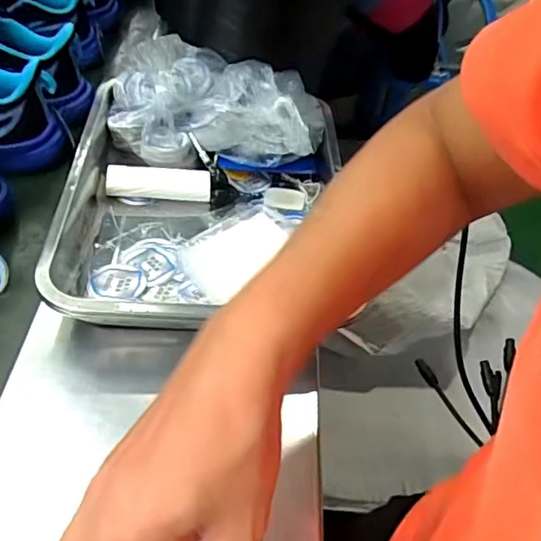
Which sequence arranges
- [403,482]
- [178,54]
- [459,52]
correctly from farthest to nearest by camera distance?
1. [459,52]
2. [403,482]
3. [178,54]

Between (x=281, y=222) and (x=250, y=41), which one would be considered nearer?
(x=281, y=222)

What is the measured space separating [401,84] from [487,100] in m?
1.024

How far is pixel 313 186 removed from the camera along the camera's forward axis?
0.606m

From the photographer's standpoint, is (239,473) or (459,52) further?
(459,52)

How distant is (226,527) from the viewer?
20.0 centimetres

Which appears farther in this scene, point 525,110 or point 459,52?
point 459,52

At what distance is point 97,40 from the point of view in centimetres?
85.1

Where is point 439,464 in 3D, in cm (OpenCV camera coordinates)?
(30.5, 35.1, 101.9)

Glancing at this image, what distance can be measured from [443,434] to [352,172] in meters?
0.868

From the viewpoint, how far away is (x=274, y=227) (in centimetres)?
53.1

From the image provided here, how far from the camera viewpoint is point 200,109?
0.593 m

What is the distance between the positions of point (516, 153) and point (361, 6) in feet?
2.895

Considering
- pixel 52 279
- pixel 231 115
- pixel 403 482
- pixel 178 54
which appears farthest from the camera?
pixel 403 482

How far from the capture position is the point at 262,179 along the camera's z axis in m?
0.622

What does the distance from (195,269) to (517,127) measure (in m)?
0.318

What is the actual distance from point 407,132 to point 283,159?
311 millimetres

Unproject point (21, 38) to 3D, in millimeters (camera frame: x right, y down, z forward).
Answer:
(-313, -292, 709)

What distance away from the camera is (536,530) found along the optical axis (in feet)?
0.629

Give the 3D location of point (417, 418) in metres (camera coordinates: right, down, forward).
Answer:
(0.277, 0.278, 1.056)

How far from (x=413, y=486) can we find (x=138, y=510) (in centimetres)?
91.7

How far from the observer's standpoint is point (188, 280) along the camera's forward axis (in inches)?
19.76

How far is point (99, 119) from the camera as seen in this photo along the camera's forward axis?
617mm
